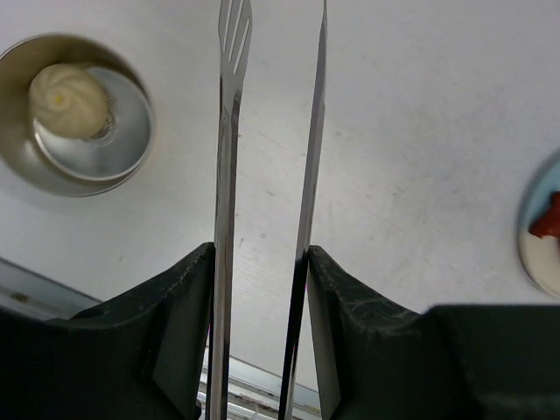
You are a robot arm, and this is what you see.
The side offset from the fingertips to the food at column 547, row 225 works out to 335 millimetres right.
Aligning the TCP with the pale dumpling requires a shift to the left.
Counting only the direction the gripper points, the food at column 547, row 225 is ahead of the jaw tips by 169 millimetres.
To be level with the pale dumpling, the gripper must still advance 154 millimetres.
